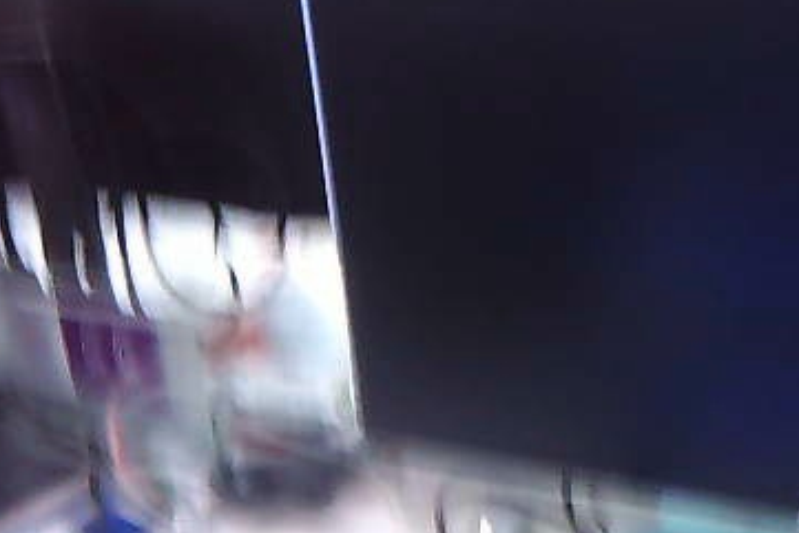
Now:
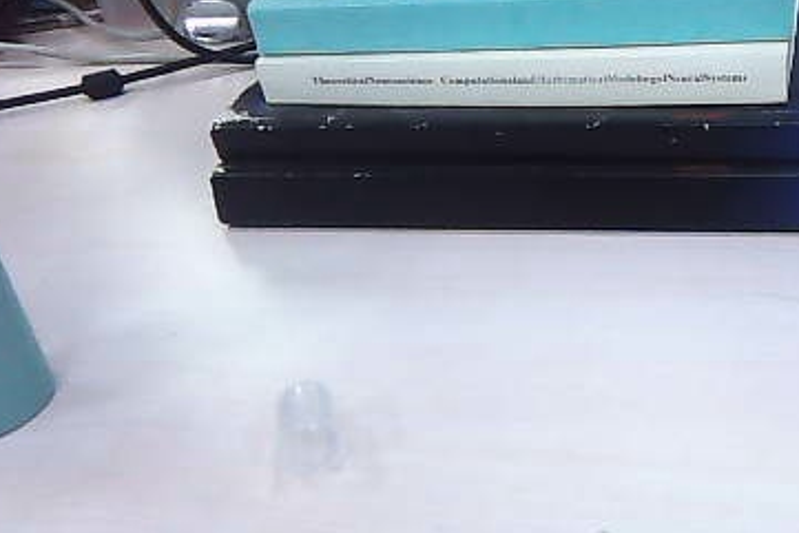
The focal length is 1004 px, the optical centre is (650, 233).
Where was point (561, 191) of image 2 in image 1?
out of view
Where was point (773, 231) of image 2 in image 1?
out of view
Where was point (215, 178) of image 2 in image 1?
out of view
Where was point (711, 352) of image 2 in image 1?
out of view
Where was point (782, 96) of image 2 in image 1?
out of view
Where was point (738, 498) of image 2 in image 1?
out of view
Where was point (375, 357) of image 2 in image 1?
out of view
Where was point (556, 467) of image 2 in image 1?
out of view
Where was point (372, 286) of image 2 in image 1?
out of view
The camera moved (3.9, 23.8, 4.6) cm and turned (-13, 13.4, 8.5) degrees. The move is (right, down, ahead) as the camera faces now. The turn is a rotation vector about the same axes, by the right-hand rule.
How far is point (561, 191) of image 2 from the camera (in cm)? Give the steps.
Match in image 1: out of view, so can't triangulate
Depth ≈ 45.5 cm
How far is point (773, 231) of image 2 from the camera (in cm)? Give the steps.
Match in image 1: out of view, so can't triangulate
Depth ≈ 44.9 cm
